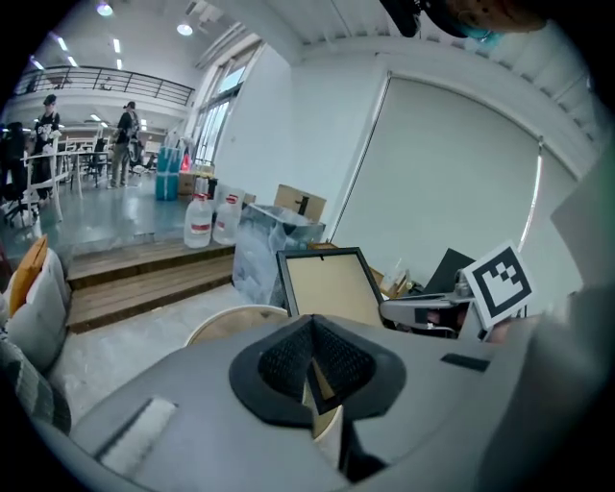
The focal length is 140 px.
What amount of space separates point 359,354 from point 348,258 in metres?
0.18

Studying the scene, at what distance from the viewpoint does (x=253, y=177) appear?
1.70 metres

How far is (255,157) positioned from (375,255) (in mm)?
1844

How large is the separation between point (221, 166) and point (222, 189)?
87.3cm

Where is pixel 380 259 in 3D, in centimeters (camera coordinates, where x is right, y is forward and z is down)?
(67.3, 129.7, 16.1)

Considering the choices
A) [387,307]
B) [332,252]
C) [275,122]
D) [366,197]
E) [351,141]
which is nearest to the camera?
[387,307]

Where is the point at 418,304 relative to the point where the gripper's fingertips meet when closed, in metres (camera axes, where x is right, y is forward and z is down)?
(0.122, 0.032, 0.020)

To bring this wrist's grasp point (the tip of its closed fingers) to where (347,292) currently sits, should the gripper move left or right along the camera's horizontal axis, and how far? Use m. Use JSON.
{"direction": "right", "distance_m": 0.047}

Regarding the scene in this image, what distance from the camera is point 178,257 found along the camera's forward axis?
1036 millimetres

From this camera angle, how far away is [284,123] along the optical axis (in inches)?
53.53

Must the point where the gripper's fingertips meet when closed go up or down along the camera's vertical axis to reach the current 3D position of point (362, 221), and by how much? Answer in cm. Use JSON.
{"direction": "up", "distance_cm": 26.1}

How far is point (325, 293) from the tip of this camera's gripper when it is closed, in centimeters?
8.1

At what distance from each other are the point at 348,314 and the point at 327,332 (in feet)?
0.35

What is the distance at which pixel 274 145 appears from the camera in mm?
1472

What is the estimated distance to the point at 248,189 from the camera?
177.3 centimetres

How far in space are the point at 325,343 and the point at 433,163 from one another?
1.54 m

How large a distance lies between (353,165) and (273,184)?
2.886ft

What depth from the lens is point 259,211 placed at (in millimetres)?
942

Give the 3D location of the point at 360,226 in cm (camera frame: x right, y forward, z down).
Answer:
(49.4, 134.4, -16.2)

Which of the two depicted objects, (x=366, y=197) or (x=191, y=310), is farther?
(x=366, y=197)

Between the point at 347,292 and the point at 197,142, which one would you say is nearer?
the point at 347,292

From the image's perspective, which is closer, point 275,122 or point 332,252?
point 332,252

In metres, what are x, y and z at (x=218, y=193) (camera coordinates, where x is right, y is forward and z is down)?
(-1.158, 1.619, -0.632)

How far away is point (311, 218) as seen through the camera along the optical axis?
51.75 inches

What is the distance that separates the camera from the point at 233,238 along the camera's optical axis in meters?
1.56

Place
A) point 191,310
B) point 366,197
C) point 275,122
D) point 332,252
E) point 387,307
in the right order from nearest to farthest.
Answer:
point 387,307, point 332,252, point 191,310, point 366,197, point 275,122

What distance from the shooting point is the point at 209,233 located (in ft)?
4.34
